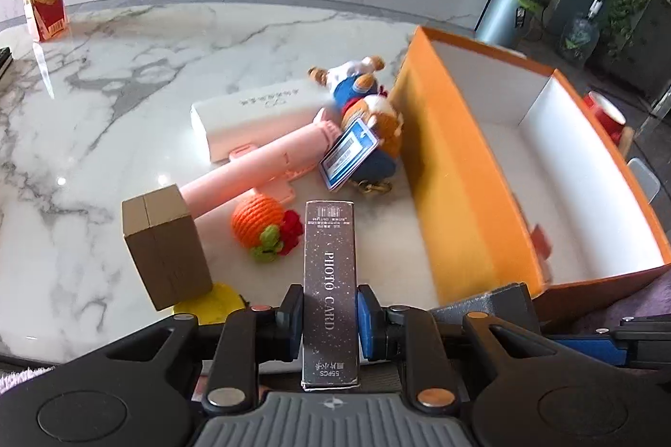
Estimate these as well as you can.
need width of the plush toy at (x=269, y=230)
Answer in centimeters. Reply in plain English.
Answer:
I'd say 5.1 cm.
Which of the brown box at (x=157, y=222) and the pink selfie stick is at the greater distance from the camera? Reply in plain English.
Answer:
The pink selfie stick is the more distant one.
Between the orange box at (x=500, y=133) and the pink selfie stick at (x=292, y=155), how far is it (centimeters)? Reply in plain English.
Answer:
Roughly 31.1 cm.
